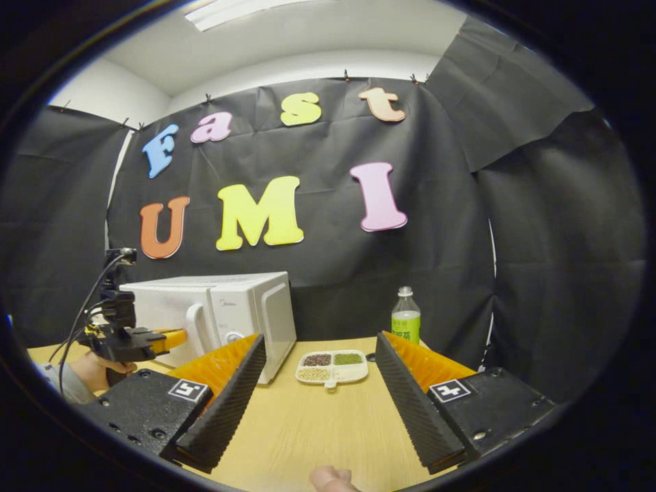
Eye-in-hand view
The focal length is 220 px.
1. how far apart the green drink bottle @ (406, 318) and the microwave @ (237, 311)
~32.8 cm
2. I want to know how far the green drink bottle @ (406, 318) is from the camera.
Approximately 39.7 cm.
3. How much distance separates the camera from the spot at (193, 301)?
Somewhere near 36.3 cm.
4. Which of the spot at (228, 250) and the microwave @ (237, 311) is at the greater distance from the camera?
Farther: the spot at (228, 250)
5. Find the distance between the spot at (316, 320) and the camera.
Its depth is about 70.8 cm.
